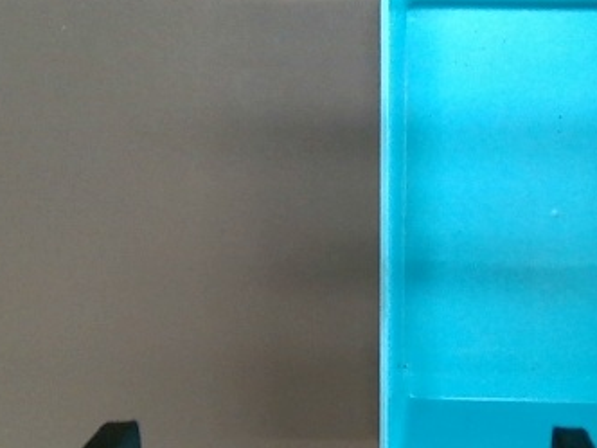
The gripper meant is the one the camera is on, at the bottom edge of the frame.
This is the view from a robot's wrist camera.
* **camera depth of the blue box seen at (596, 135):** 48.7 cm
* **Own-frame vertical end effector shift toward the blue box:** up
